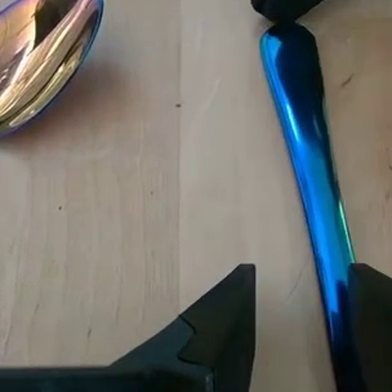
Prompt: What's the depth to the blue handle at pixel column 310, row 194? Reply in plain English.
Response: Measured from the camera, the blue handle at pixel column 310, row 194 is 12.0 centimetres away.

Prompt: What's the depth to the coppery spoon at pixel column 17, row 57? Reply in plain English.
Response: Measured from the camera, the coppery spoon at pixel column 17, row 57 is 13.8 centimetres away.

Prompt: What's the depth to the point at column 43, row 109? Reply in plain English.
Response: Measured from the camera, the point at column 43, row 109 is 13.9 centimetres away.

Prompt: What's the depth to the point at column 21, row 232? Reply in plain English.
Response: Measured from the camera, the point at column 21, row 232 is 13.3 centimetres away.

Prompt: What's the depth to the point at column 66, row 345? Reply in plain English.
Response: Measured from the camera, the point at column 66, row 345 is 11.9 centimetres away.

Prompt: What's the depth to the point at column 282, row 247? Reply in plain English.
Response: Measured from the camera, the point at column 282, row 247 is 12.0 centimetres away.

